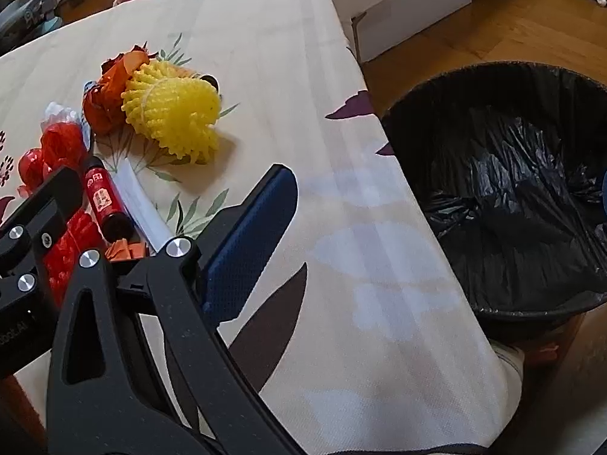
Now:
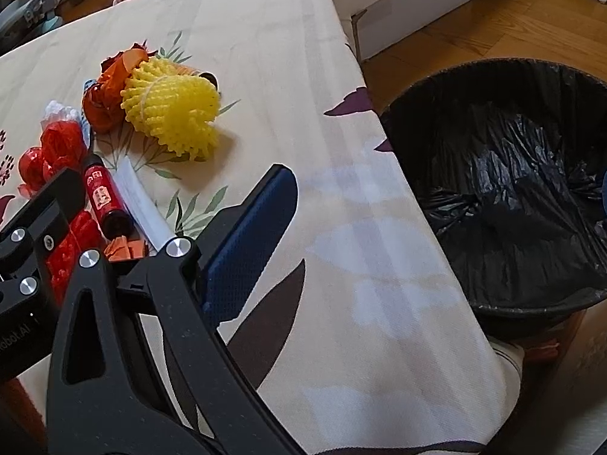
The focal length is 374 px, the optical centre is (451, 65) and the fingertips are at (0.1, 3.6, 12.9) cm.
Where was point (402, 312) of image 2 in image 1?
[403, 316]
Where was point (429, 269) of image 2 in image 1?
[430, 272]
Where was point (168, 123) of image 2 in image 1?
[169, 126]
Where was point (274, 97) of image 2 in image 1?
[275, 100]
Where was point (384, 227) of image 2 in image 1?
[383, 231]
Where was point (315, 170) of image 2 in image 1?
[315, 174]
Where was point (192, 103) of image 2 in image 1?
[193, 106]
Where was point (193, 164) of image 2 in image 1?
[194, 167]
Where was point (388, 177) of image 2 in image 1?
[388, 180]
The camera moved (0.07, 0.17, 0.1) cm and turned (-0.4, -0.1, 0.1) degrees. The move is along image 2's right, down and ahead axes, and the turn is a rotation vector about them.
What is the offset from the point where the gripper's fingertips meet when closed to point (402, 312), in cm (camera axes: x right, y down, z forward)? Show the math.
Same point in image 1: (403, 316)
Lens distortion: too large to triangulate
Depth by eye ≈ 13.7 cm
Right of the camera ≈ -2.1 cm
Down from the camera ≈ 10.9 cm
From the fingertips = (right, down, depth) - fingertips = (-2.1, 10.9, 13.7) - (0.1, 3.6, 12.9) = (-2.2, 7.3, 0.8) cm
Between the fingers? no
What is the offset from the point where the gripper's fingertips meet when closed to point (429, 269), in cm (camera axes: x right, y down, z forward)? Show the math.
Same point in image 1: (430, 272)
Lens distortion: too large to triangulate
Depth by eye ≈ 15.5 cm
Right of the camera ≈ -1.0 cm
Down from the camera ≈ 9.5 cm
From the fingertips = (right, down, depth) - fingertips = (-1.0, 9.5, 15.5) - (0.1, 3.6, 12.9) = (-1.1, 5.9, 2.6) cm
Between the fingers? no
